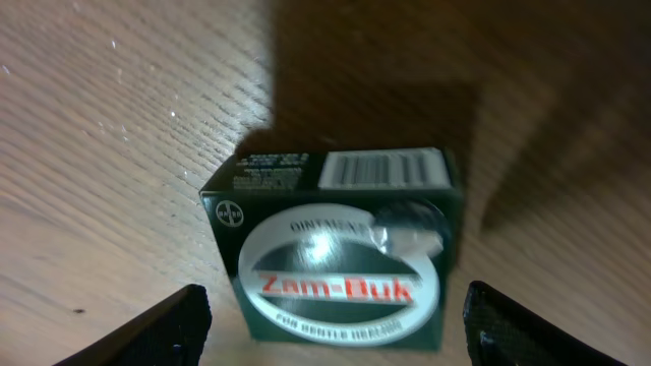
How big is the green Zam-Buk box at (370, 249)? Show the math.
True size ≈ 6.2 cm
Edges: (219, 249), (455, 249)
Apparent size = 455 − 219 = 236 px
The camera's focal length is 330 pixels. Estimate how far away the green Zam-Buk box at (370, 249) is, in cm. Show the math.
Depth = focal length × true size ÷ apparent size = 330 × 6.2 ÷ 236 = 8.7 cm
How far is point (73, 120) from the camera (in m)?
0.108
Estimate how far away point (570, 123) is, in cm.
8.3
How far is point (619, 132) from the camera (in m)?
0.082
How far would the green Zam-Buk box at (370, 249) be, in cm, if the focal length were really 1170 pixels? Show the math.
Depth = focal length × true size ÷ apparent size = 1170 × 6.2 ÷ 236 = 30.7 cm
